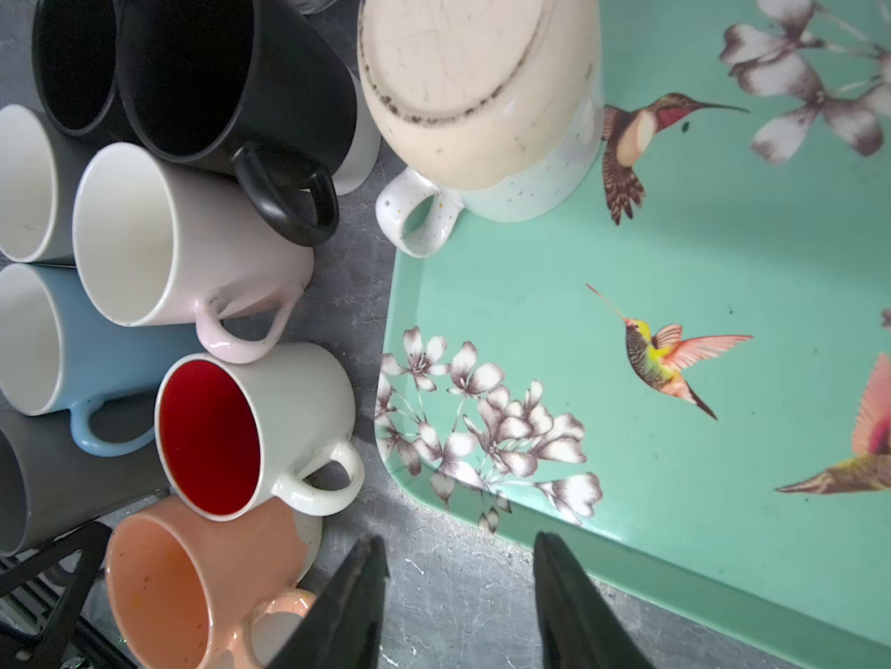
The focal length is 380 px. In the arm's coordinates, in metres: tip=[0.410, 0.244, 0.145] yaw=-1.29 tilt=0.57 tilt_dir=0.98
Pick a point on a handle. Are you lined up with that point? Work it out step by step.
Handle: pixel (411, 189)
Spot straight below the gripper: (540, 423)
Error right in the image ≈ -0.048 m
Error up in the image ≈ 0.110 m
Image right, in the arm's axes = (cos(yaw), sin(yaw)) = (cos(-1.29), sin(-1.29)) = (0.277, -0.961)
Image up, in the arm's axes = (-sin(yaw), cos(yaw)) = (0.961, 0.277)
Move = error right * image right + error up * image up = -0.048 * (0.277, -0.961) + 0.110 * (0.961, 0.277) = (0.092, 0.077) m
New position = tip + move = (0.410, 0.244) + (0.092, 0.077) = (0.502, 0.321) m
Length of the move = sqrt(0.092^2 + 0.077^2) = 0.120 m
Lined up (within 0.02 m)? 0.120 >= 0.02, so no
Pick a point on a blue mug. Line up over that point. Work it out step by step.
Blue mug: pixel (69, 361)
Spot straight below the gripper: (540, 423)
Error right in the image ≈ -0.240 m
Error up in the image ≈ 0.034 m
Image right, in the arm's axes = (cos(yaw), sin(yaw)) = (cos(-1.29), sin(-1.29)) = (0.277, -0.961)
Image up, in the arm's axes = (-sin(yaw), cos(yaw)) = (0.961, 0.277)
Move = error right * image right + error up * image up = -0.240 * (0.277, -0.961) + 0.034 * (0.961, 0.277) = (-0.034, 0.240) m
New position = tip + move = (0.410, 0.244) + (-0.034, 0.240) = (0.376, 0.484) m
Length of the move = sqrt((-0.034)^2 + 0.240^2) = 0.242 m
Already lined up (within 0.02 m)? 0.242 >= 0.02, so no
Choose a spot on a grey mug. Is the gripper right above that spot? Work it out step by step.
Grey mug: pixel (35, 486)
Spot straight below the gripper: (540, 423)
Error right in the image ≈ -0.253 m
Error up in the image ≈ -0.030 m
Image right, in the arm's axes = (cos(yaw), sin(yaw)) = (cos(-1.29), sin(-1.29)) = (0.277, -0.961)
Image up, in the arm's axes = (-sin(yaw), cos(yaw)) = (0.961, 0.277)
Move = error right * image right + error up * image up = -0.253 * (0.277, -0.961) + (-0.030) * (0.961, 0.277) = (-0.099, 0.235) m
New position = tip + move = (0.410, 0.244) + (-0.099, 0.235) = (0.311, 0.479) m
Length of the move = sqrt((-0.099)^2 + 0.235^2) = 0.255 m
Lined up (within 0.02 m)? 0.255 >= 0.02, so no
